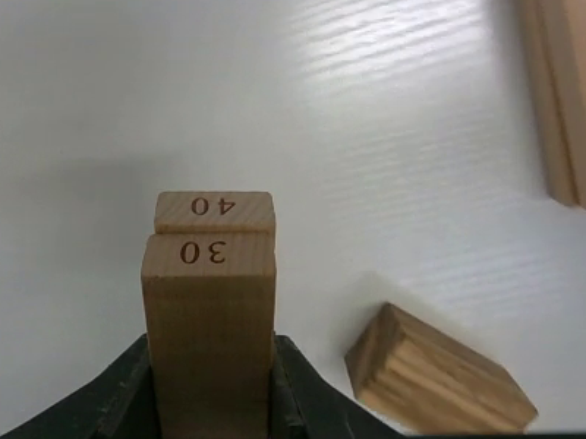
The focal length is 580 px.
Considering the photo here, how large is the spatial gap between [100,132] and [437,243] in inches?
4.92

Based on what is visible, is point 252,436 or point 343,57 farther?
point 343,57

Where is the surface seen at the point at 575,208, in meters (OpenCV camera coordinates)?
(0.099, -0.003, 0.212)

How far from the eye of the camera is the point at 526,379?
0.761 ft

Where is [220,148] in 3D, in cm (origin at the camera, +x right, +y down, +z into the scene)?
(-2.5, -2.4, 19.8)

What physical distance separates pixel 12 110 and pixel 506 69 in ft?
0.536

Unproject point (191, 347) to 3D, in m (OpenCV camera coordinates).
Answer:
(-0.020, 0.025, 0.110)

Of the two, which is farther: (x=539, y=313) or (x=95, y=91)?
(x=539, y=313)

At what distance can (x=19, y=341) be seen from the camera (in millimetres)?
214

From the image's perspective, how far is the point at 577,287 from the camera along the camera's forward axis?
22.1 centimetres

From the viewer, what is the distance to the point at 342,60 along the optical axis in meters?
0.192

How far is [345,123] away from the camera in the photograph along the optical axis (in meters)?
0.198

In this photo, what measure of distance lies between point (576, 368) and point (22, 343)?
21.9cm

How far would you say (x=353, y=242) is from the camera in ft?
0.691

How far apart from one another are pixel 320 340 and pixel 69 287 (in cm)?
9.8

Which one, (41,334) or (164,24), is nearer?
(164,24)

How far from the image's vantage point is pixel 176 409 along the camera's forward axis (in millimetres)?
118

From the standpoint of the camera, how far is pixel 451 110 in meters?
0.199

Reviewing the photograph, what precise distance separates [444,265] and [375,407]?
5.8cm

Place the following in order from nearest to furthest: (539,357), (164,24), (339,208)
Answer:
(164,24)
(339,208)
(539,357)

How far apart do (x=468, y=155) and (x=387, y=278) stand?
0.051 metres

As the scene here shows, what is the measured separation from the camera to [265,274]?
0.103 meters

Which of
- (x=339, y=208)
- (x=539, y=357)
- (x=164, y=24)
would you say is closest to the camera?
(x=164, y=24)
